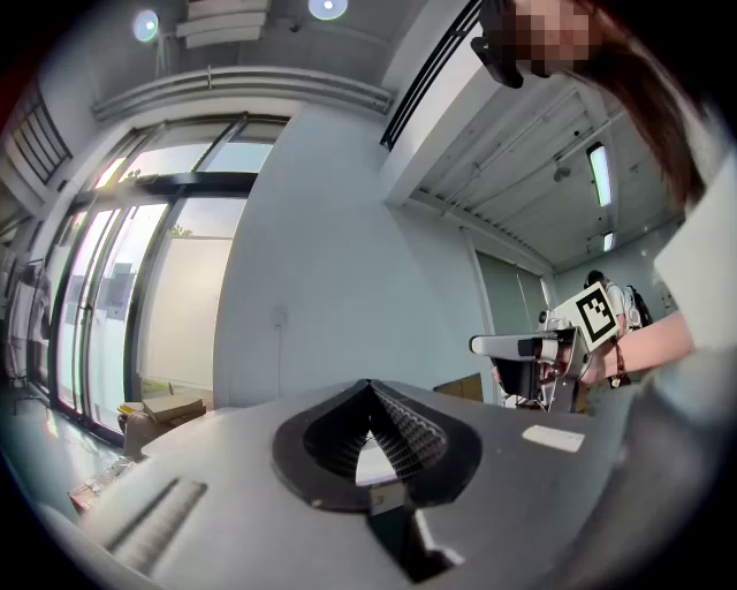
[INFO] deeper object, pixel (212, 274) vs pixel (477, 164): Pixel (477, 164)
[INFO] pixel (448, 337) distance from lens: 4.5 ft
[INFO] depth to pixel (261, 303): 3.1 ft
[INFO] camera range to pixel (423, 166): 4.0 ft
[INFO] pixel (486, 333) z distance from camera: 5.2 ft
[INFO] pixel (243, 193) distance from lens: 4.7 ft
